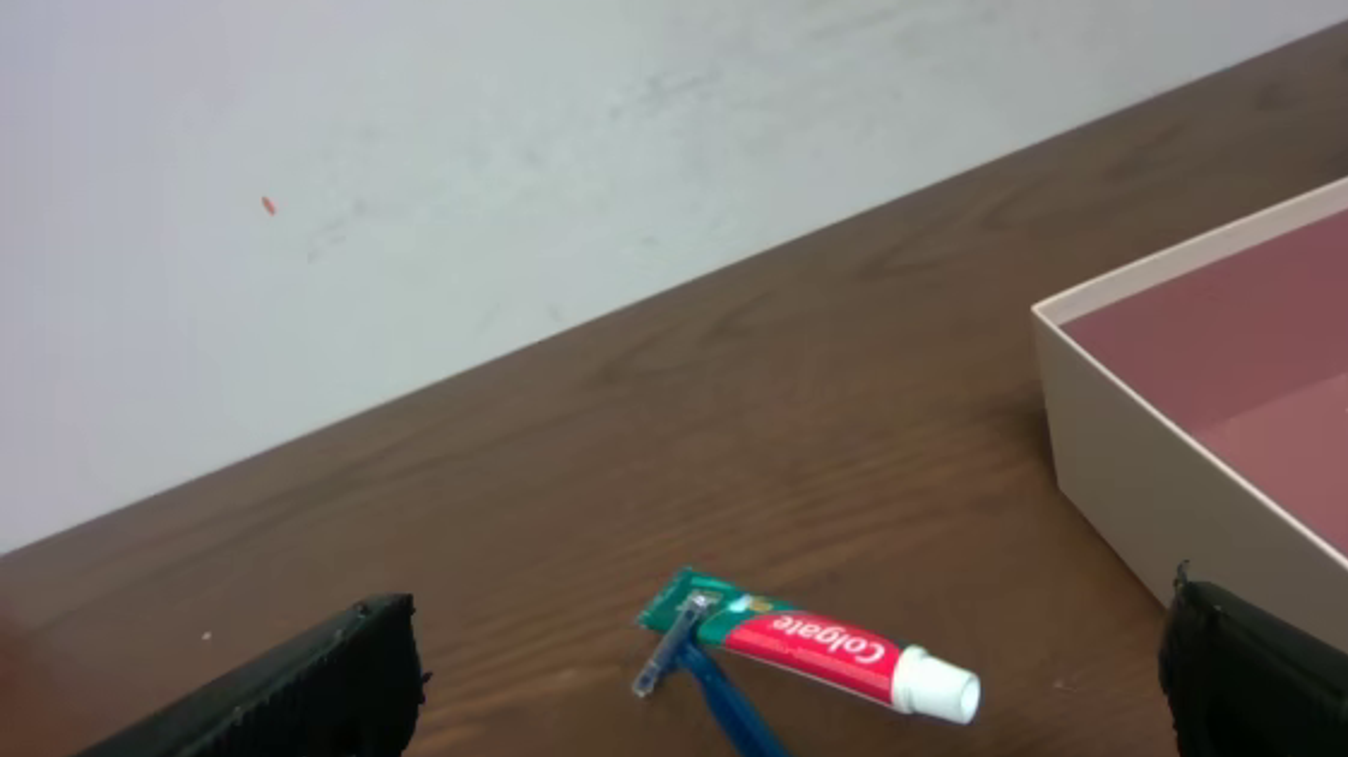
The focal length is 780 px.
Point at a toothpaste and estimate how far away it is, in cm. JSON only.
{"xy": [755, 626], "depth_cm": 29.4}
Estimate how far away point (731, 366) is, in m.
0.497
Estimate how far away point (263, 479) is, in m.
0.566
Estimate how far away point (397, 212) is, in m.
0.559
